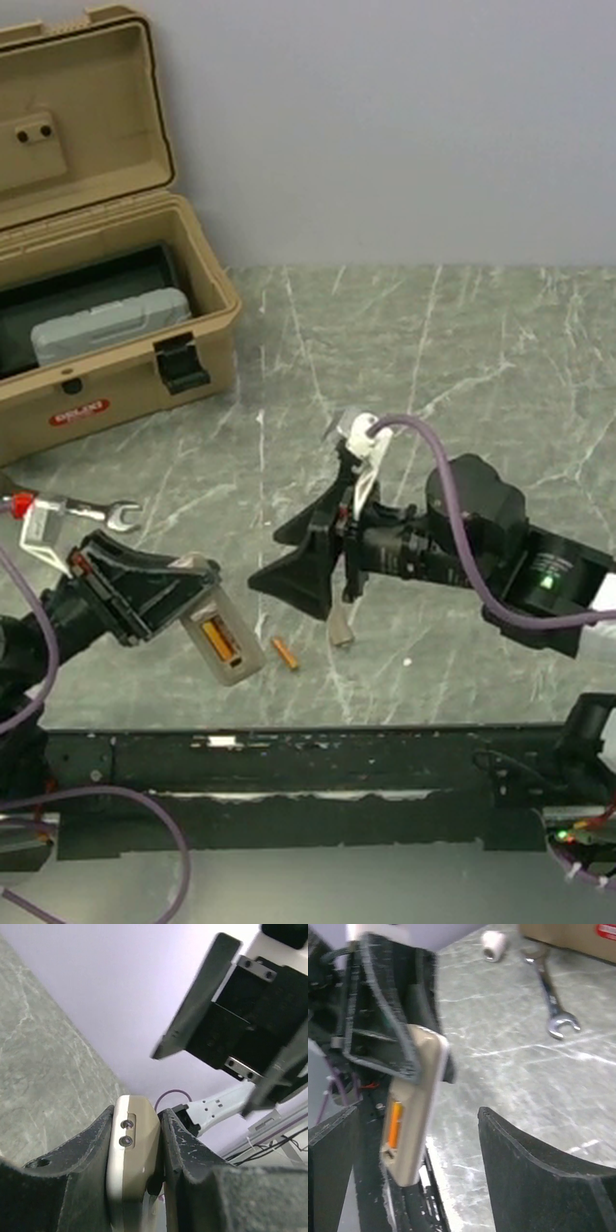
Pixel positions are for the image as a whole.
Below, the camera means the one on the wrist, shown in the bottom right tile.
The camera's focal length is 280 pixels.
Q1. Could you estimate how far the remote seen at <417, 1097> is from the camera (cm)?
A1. 20.3

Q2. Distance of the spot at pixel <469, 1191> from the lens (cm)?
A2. 37.3

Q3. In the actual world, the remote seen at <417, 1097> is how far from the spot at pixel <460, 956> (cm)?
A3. 48.8

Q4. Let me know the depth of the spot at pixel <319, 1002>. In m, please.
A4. 0.302

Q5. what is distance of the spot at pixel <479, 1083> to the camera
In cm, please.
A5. 44.6

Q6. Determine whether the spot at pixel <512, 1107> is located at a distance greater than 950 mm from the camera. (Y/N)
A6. N.

